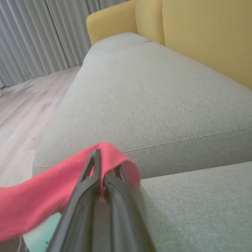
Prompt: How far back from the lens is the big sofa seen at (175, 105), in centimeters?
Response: Roughly 40.4cm from the viewpoint.

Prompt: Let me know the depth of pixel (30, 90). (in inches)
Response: Looks like 100.2in.

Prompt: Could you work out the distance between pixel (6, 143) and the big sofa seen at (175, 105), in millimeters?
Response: About 1319mm.

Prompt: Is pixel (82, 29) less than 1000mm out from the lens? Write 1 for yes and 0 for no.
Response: 0

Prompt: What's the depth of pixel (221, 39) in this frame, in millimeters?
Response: Somewhere near 576mm.

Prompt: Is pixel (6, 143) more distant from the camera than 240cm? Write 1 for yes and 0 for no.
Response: 0

